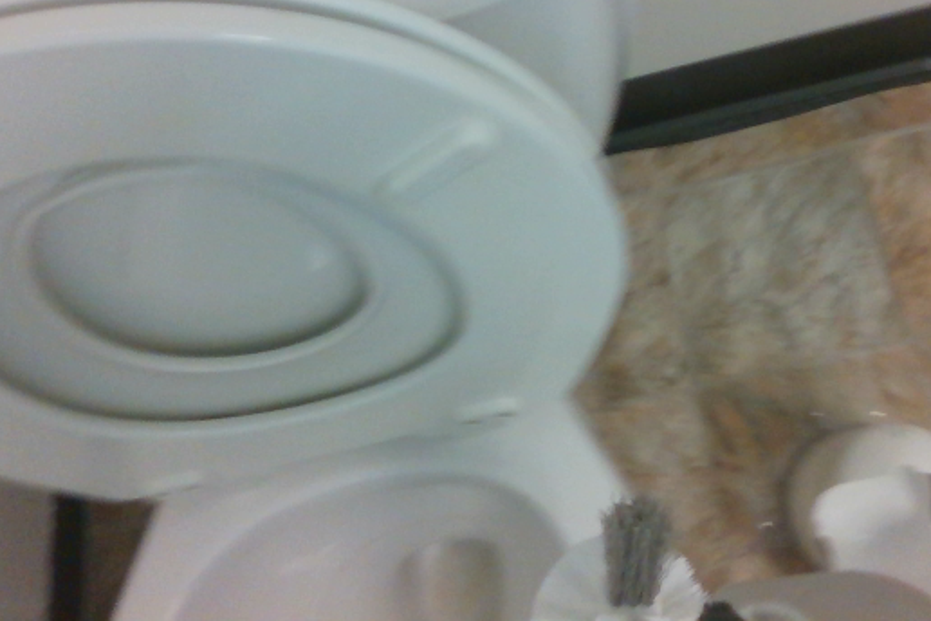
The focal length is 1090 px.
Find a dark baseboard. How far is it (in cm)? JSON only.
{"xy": [789, 78], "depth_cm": 108.2}
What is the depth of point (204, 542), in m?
0.677
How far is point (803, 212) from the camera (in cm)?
104.2
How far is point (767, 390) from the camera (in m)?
0.994
